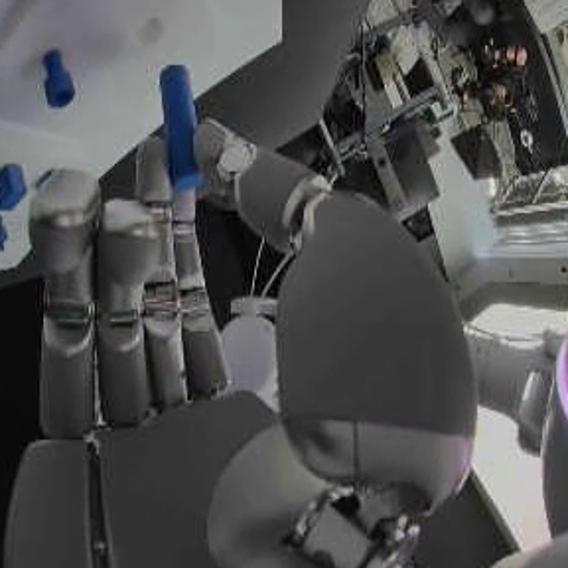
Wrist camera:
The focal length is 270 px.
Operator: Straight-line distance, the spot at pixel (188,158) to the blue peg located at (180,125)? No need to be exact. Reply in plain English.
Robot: The distance of the spot at pixel (188,158) from the blue peg located at (180,125) is about 15 millimeters.
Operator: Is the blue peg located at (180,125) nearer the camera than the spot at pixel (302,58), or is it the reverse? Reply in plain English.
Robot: Comparing the blue peg located at (180,125) with the spot at pixel (302,58), the nearer to the camera is the blue peg located at (180,125).
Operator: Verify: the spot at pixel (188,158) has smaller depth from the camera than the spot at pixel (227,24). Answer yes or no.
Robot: Yes
